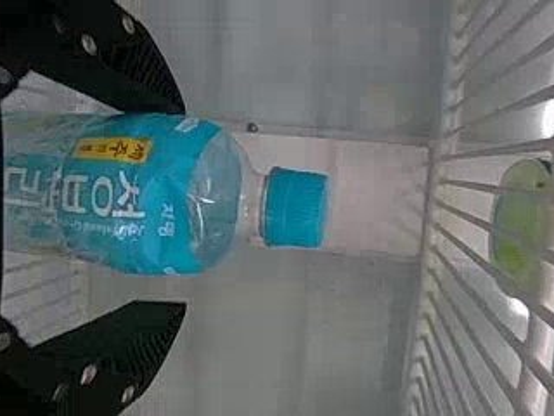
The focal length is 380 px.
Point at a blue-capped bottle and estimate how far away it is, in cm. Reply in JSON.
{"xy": [137, 195], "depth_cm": 13.5}
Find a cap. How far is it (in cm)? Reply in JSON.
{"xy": [295, 214], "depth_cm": 14.0}
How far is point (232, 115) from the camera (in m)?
0.31
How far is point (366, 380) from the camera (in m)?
0.32
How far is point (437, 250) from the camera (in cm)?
27.0
